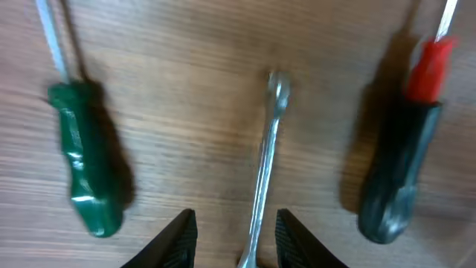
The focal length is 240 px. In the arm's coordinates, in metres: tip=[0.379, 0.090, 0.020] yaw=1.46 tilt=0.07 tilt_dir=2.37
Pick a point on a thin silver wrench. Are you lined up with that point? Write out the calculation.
Thin silver wrench: pixel (265, 149)
Spot straight below the gripper: (234, 177)
Error right in the image ~ 0.015 m
Error up in the image ~ 0.016 m
Image right, in the arm's axes = (cos(yaw), sin(yaw)) = (cos(1.46), sin(1.46)) = (0.111, 0.994)
Image up, in the arm's axes = (-sin(yaw), cos(yaw)) = (-0.994, 0.111)
Move = error right * image right + error up * image up = 0.015 * (0.111, 0.994) + 0.016 * (-0.994, 0.111) = (-0.014, 0.017) m
Target = tip + move = (0.379, 0.090) + (-0.014, 0.017) = (0.365, 0.107) m
Length of the move = sqrt((-0.014)**2 + 0.017**2) = 0.022 m
Lined up (within 0.02 m)? 0.022 >= 0.02, so no
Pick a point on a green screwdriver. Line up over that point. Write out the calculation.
Green screwdriver: pixel (85, 167)
Spot straight below the gripper: (234, 177)
Error right in the image ~ -0.062 m
Error up in the image ~ 0.016 m
Image right, in the arm's axes = (cos(yaw), sin(yaw)) = (cos(1.46), sin(1.46)) = (0.111, 0.994)
Image up, in the arm's axes = (-sin(yaw), cos(yaw)) = (-0.994, 0.111)
Move = error right * image right + error up * image up = -0.062 * (0.111, 0.994) + 0.016 * (-0.994, 0.111) = (-0.023, -0.060) m
Target = tip + move = (0.379, 0.090) + (-0.023, -0.060) = (0.356, 0.030) m
Length of the move = sqrt((-0.023)**2 + (-0.060)**2) = 0.064 m
Lined up to begin with (within 0.02 m)? 0.064 >= 0.02, so no
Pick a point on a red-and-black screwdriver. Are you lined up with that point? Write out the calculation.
Red-and-black screwdriver: pixel (401, 167)
Spot straight below the gripper: (234, 177)
Error right in the image ~ 0.074 m
Error up in the image ~ 0.015 m
Image right, in the arm's axes = (cos(yaw), sin(yaw)) = (cos(1.46), sin(1.46)) = (0.111, 0.994)
Image up, in the arm's axes = (-sin(yaw), cos(yaw)) = (-0.994, 0.111)
Move = error right * image right + error up * image up = 0.074 * (0.111, 0.994) + 0.015 * (-0.994, 0.111) = (-0.007, 0.075) m
Target = tip + move = (0.379, 0.090) + (-0.007, 0.075) = (0.372, 0.165) m
Length of the move = sqrt((-0.007)**2 + 0.075**2) = 0.075 m
Lined up (within 0.02 m)? 0.075 >= 0.02, so no
